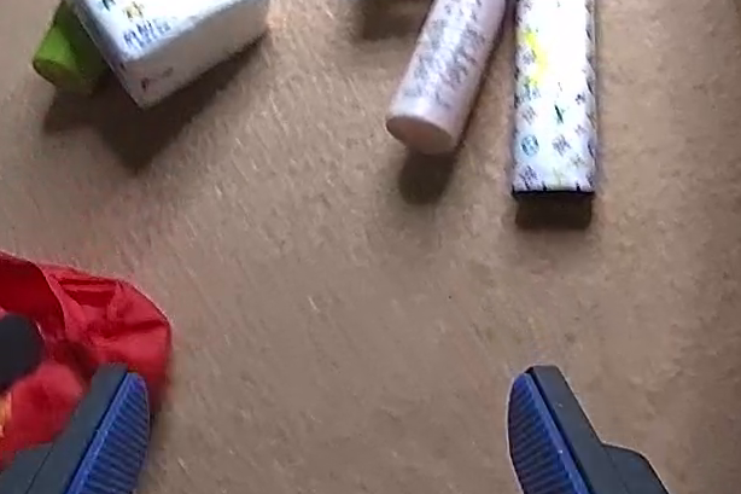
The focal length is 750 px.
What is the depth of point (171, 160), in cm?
24.5
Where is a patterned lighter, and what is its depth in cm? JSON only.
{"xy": [552, 141], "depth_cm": 18.5}
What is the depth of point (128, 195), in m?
0.247
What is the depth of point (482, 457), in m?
0.173
